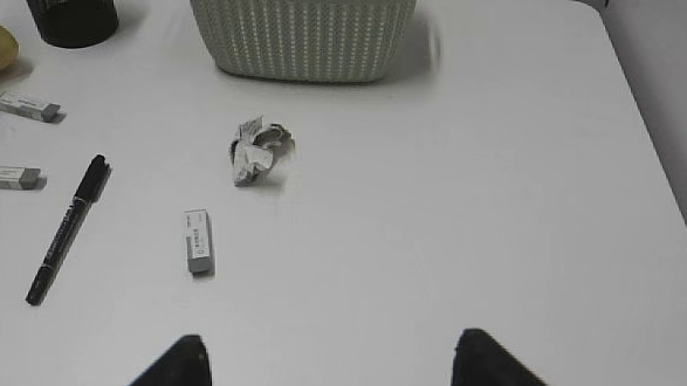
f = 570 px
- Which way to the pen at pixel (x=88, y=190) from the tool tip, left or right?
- Left
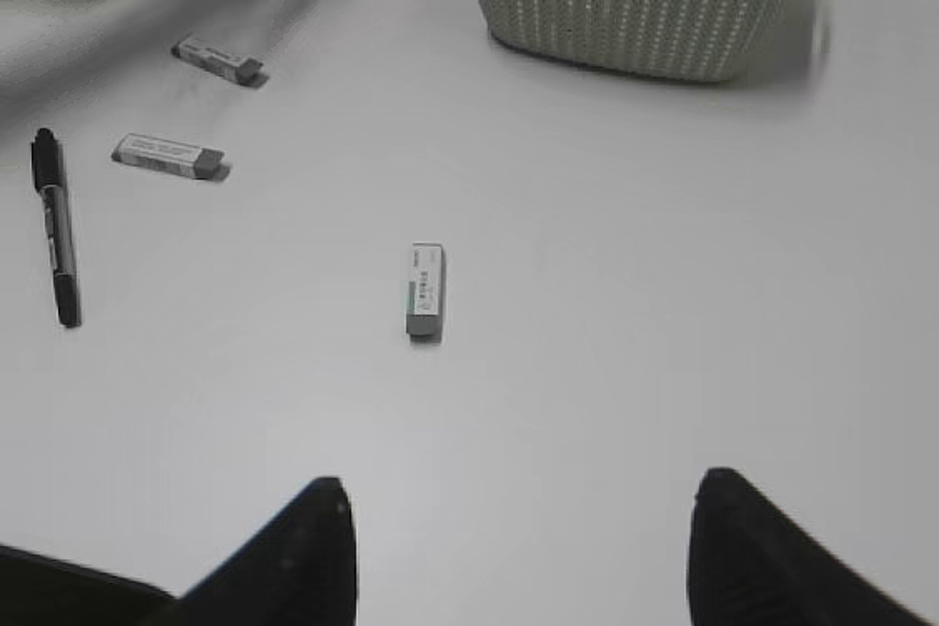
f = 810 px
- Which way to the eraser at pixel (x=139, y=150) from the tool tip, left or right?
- Left
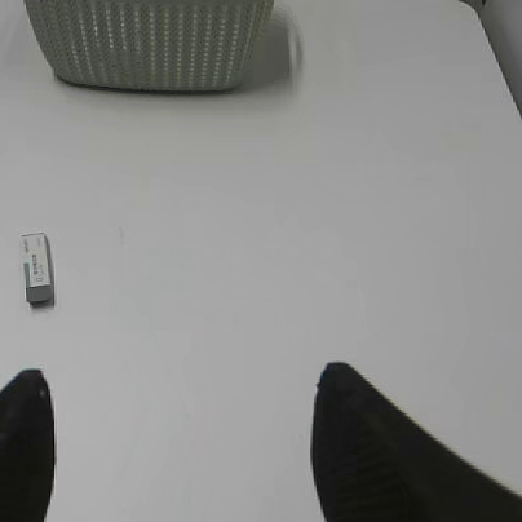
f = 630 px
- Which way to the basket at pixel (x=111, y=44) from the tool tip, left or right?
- Left
